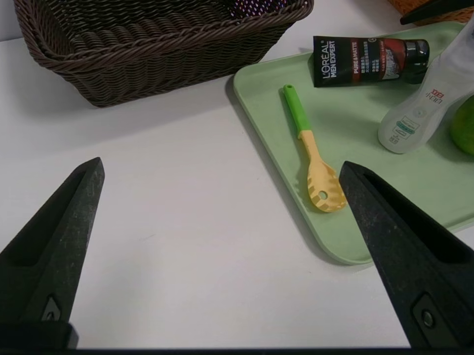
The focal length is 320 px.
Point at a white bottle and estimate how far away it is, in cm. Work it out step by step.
Position in the image: (460, 69)
Edges: (431, 63), (468, 95)
Size in the image = sqrt((468 - 431)^2 + (95 - 63)^2) = 49 px
Physical size: about 4.1 cm
Depth = focal length * physical size / size in the image = 320 * 4.1 / 49 = 26.8 cm
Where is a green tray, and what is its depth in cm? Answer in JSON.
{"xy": [456, 184], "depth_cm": 33.8}
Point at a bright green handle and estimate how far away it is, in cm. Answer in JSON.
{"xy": [302, 124], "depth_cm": 35.6}
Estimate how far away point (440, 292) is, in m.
0.07
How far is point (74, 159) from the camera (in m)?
0.34
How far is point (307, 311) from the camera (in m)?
0.27
